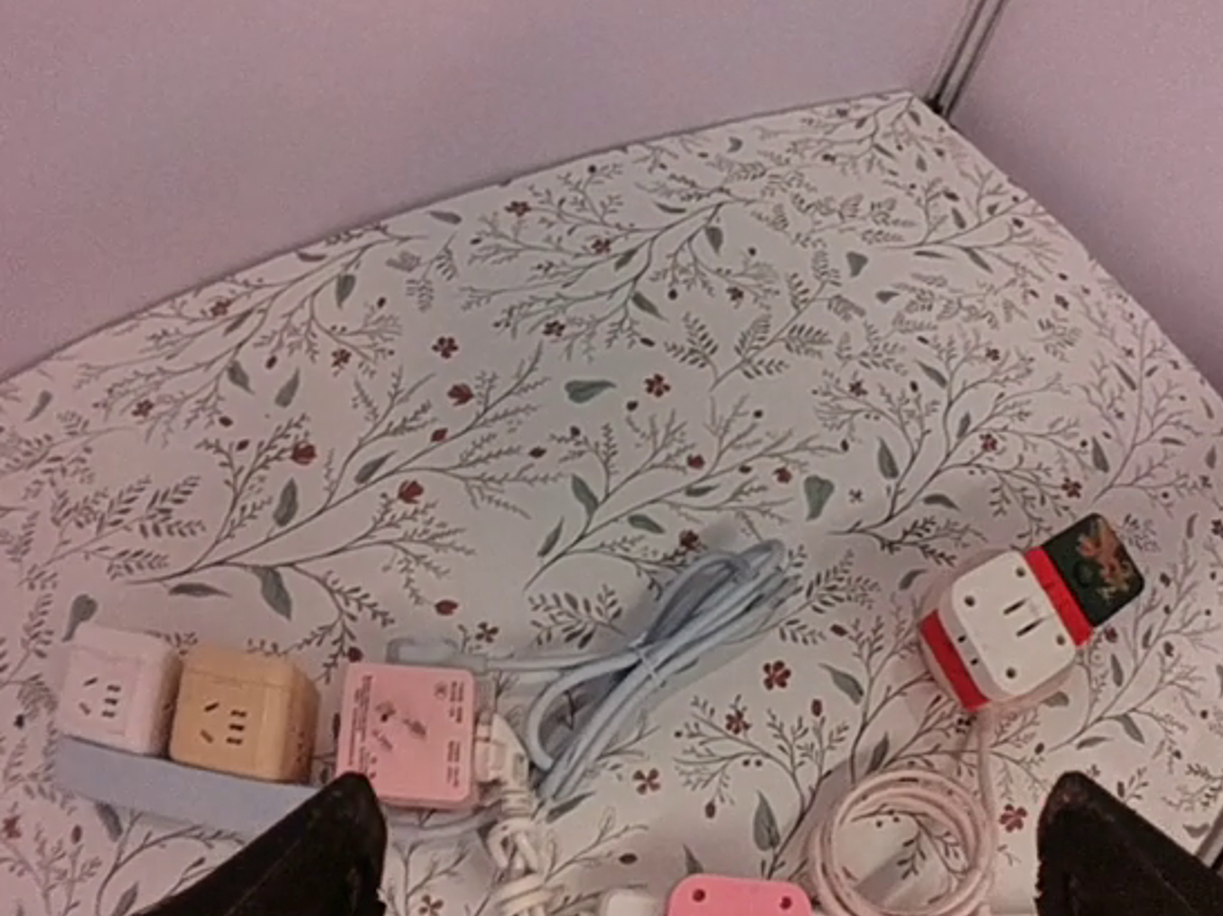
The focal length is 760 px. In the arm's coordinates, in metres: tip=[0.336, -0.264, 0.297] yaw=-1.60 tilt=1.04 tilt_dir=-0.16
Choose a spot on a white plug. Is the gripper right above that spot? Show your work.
White plug: pixel (122, 673)
Where the gripper would land: (578, 868)
Offset right in the image ~ -0.230 m
Offset up in the image ~ 0.052 m
Image right, in the arm's axes = (cos(yaw), sin(yaw)) = (cos(-1.60), sin(-1.60)) = (-0.029, -1.000)
Image up, in the arm's axes = (-sin(yaw), cos(yaw)) = (1.000, -0.029)
Move = offset right * image right + offset up * image up = -0.230 * (-0.029, -1.000) + 0.052 * (1.000, -0.029) = (0.059, 0.228) m
New position = tip + move = (0.336, -0.264) + (0.059, 0.228) = (0.395, -0.036) m
Distance to move = sqrt(0.059**2 + 0.228**2) = 0.236 m
Lined up (within 0.02 m)? 0.236 >= 0.02, so no
